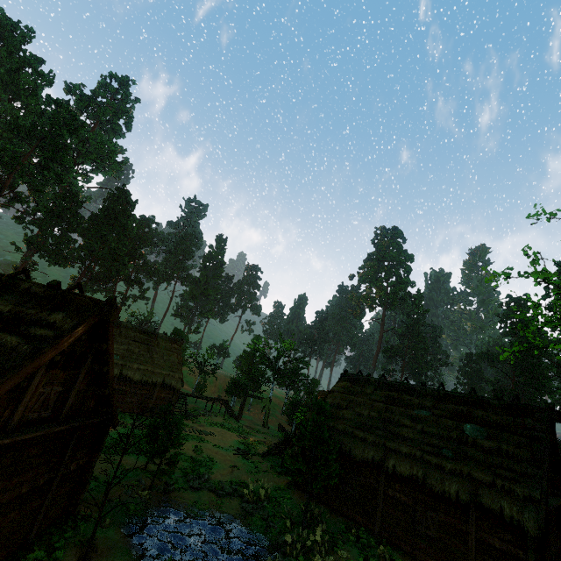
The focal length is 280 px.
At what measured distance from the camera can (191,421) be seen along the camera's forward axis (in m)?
29.4

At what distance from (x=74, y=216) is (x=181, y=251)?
80.1 feet

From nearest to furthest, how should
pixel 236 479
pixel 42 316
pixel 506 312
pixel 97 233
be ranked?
pixel 42 316 < pixel 236 479 < pixel 97 233 < pixel 506 312

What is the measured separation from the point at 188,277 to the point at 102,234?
22.8m

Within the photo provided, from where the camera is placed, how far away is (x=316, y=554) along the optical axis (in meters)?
11.8

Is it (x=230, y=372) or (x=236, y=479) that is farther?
(x=230, y=372)

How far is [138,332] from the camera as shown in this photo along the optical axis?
30.0 metres

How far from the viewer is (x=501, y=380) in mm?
65938

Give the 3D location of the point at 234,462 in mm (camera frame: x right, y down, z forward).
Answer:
(-3330, 13161, 20297)

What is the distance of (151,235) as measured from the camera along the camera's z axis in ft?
227

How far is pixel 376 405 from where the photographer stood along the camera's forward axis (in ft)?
60.2

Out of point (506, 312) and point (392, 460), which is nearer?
point (392, 460)

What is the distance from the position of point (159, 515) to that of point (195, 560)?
136 inches

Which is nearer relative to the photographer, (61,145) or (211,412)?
(211,412)

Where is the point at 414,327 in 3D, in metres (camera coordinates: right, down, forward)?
(33.30, 11.68, 69.88)

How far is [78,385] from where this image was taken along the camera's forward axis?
9.95 m

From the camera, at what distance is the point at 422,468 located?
1334 cm

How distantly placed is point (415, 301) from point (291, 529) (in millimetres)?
63514

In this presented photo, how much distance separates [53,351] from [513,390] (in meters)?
76.4

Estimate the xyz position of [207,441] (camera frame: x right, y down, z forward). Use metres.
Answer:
(-6.15, 13.52, 23.58)

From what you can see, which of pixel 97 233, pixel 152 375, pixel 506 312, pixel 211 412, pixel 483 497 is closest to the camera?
pixel 483 497

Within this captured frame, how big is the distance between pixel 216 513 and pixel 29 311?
13715 millimetres

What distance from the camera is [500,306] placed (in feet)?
216
